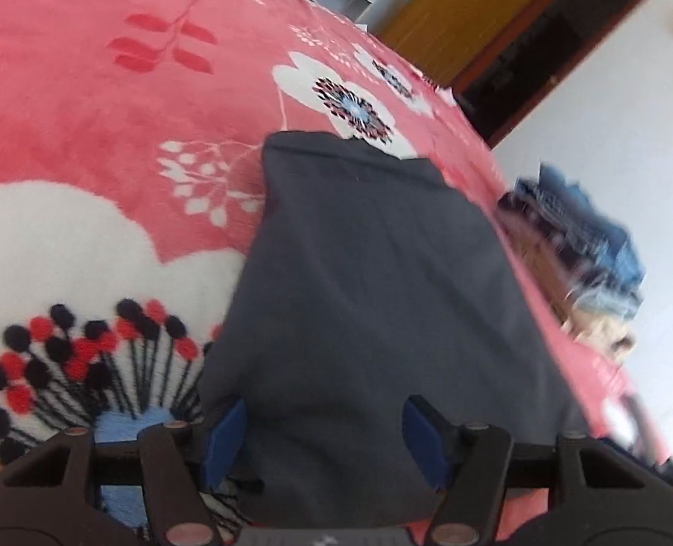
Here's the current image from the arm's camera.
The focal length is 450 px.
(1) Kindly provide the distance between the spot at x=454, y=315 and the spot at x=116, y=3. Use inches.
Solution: 16.7 inches.
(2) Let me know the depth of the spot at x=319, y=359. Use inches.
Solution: 7.1 inches.
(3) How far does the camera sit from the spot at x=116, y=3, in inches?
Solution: 13.6 inches.
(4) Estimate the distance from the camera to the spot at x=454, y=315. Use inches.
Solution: 10.9 inches.
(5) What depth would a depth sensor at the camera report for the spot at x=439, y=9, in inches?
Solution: 83.2 inches.
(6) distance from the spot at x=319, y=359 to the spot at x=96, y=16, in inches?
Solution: 13.9 inches.
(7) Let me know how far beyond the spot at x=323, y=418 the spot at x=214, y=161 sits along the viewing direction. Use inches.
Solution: 4.4 inches.
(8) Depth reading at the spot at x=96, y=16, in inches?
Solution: 11.8 inches.
